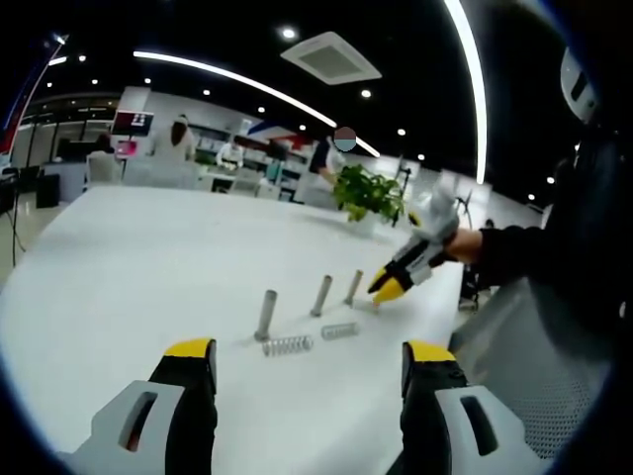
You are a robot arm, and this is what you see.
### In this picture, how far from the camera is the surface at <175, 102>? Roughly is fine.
Looks like 2.9 m.

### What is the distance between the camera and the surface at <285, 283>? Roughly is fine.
I'd estimate 0.3 m.

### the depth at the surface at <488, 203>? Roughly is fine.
I'd estimate 3.2 m.

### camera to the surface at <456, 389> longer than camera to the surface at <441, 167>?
No.

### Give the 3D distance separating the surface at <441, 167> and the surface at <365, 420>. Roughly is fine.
Just about 5.1 m.

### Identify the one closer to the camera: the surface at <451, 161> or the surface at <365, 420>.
Should be the surface at <365, 420>.

